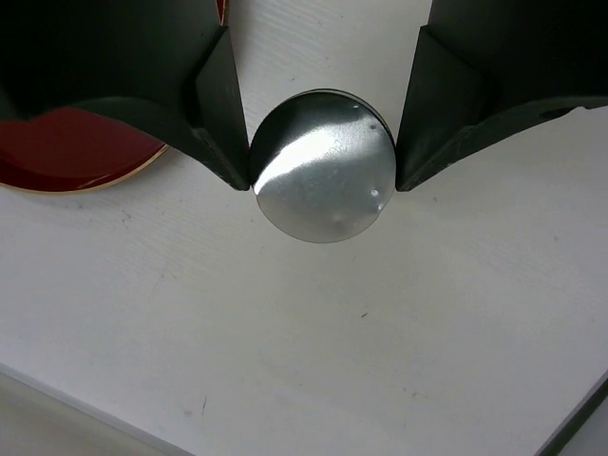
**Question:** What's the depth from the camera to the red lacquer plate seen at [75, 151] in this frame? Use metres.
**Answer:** about 0.303 m

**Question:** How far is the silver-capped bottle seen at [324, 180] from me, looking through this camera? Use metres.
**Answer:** about 0.135 m

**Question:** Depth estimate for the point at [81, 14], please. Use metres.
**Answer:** about 0.045 m

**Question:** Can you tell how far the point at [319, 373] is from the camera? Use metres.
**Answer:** about 0.335 m

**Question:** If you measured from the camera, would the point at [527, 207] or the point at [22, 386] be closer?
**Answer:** the point at [527, 207]

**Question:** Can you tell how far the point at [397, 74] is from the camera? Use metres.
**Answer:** about 0.266 m

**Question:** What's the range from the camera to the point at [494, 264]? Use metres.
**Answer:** about 0.294 m

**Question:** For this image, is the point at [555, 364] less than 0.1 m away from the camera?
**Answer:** no

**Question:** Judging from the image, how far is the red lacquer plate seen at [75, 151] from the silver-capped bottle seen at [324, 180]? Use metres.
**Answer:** about 0.264 m

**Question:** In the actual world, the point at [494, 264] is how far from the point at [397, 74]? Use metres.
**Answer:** about 0.166 m

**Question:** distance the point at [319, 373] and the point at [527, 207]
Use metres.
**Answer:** about 0.224 m

